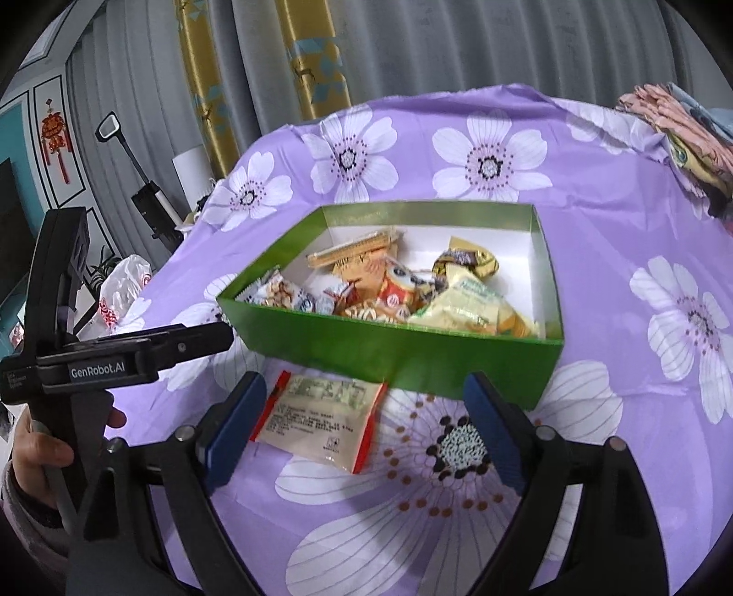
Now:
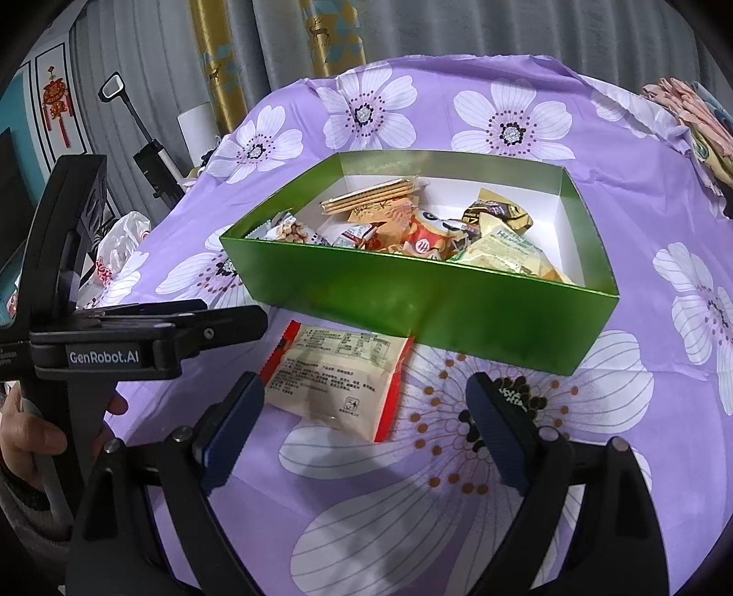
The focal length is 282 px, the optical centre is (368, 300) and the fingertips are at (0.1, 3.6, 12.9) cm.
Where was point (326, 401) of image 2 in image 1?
[312, 440]
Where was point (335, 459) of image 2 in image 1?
[320, 488]
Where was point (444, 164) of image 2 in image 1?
[419, 213]
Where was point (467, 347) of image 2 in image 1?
[436, 389]
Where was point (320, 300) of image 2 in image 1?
[306, 352]
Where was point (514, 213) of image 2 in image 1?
[480, 259]
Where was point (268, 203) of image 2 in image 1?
[258, 261]
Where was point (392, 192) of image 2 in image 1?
[370, 245]
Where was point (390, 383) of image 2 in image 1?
[366, 424]
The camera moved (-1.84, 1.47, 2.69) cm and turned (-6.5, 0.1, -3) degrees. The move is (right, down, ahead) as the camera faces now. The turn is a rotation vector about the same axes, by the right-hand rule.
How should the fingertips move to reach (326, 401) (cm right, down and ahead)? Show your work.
Same point in image 1: (312, 440)
Lens distortion: too large to triangulate
Estimated depth ≈ 15.0 cm
Right of the camera ≈ -2.3 cm
Down from the camera ≈ 5.7 cm
Offset = (right, down, depth) - fingertips = (-2.3, 5.7, 15.0) - (0.1, 3.6, 12.9) = (-2.4, 2.1, 2.1) cm
Between the fingers? no
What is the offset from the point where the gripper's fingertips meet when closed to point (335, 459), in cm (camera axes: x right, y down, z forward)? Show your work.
Same point in image 1: (320, 488)
Lens distortion: too large to triangulate
Estimated depth ≈ 13.3 cm
Right of the camera ≈ -1.8 cm
Down from the camera ≈ 8.6 cm
Offset = (right, down, depth) - fingertips = (-1.8, 8.6, 13.3) - (0.1, 3.6, 12.9) = (-1.9, 5.0, 0.4) cm
Between the fingers? no
